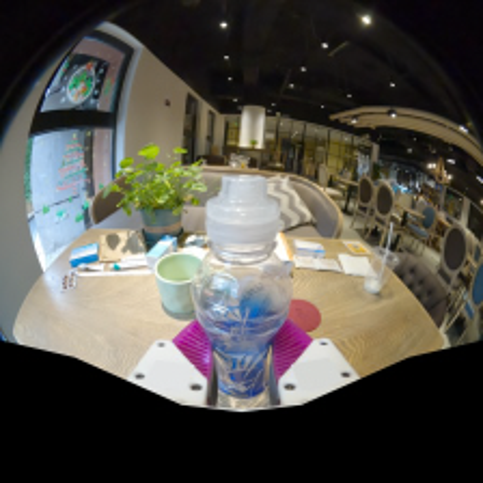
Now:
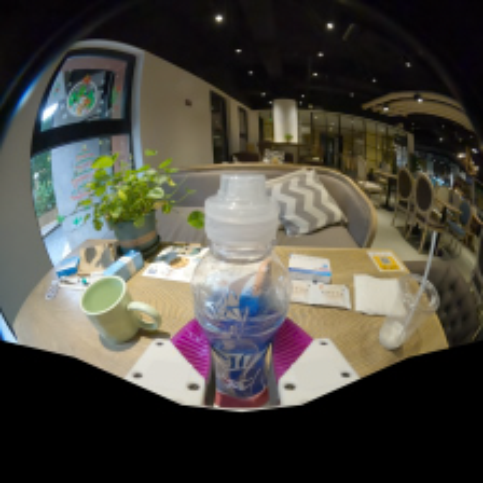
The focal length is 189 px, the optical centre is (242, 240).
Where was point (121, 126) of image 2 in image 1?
[108, 119]
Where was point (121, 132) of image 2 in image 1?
[107, 125]
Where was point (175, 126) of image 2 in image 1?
[154, 125]
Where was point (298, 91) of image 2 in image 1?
[269, 99]
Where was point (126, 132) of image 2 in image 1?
[110, 126]
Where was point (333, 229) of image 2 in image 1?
[303, 228]
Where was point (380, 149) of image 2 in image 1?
[342, 158]
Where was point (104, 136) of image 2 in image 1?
[91, 128]
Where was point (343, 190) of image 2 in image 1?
[312, 195]
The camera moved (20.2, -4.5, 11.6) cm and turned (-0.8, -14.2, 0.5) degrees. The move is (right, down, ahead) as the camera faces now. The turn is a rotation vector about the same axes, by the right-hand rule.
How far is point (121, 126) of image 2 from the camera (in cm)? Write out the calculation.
In image 1: (108, 119)
Lens distortion: too large to triangulate
Estimated depth ~ 124.6 cm
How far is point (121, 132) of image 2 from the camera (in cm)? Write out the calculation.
In image 1: (107, 125)
Lens distortion: too large to triangulate
Estimated depth ~ 128.2 cm
